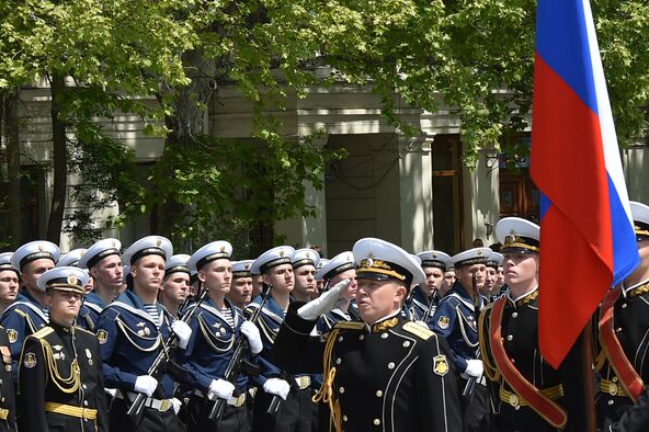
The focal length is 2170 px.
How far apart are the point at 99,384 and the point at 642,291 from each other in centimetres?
405

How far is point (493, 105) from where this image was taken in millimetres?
28799

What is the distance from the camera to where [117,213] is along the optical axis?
98.7 feet

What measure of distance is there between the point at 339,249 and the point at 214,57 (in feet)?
38.0

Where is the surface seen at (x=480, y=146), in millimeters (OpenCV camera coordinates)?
(2023, -903, 28107)

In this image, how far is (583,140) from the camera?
10218 millimetres

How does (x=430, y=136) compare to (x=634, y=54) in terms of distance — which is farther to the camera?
(x=430, y=136)

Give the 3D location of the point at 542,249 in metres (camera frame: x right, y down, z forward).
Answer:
(1.02, 0.16, 10.14)

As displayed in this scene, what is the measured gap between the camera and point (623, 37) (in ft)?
90.1

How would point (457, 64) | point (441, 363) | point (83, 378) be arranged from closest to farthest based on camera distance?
1. point (441, 363)
2. point (83, 378)
3. point (457, 64)

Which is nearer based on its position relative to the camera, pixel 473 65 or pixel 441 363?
pixel 441 363

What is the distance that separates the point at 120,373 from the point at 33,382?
33.9 inches

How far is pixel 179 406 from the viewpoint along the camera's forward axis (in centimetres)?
1369

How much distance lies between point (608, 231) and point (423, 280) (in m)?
0.95

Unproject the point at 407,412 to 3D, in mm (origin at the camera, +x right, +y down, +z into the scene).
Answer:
(353, 841, 9264)

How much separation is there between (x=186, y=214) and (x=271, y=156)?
56.9 inches

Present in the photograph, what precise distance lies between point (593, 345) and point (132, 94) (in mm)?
15057

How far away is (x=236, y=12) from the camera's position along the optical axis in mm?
25519

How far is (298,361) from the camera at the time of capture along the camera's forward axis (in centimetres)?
981

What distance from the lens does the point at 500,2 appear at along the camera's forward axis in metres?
27.2

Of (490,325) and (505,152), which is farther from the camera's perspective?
(505,152)

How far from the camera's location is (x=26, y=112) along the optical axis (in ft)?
101

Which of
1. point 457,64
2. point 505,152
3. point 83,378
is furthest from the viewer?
point 505,152
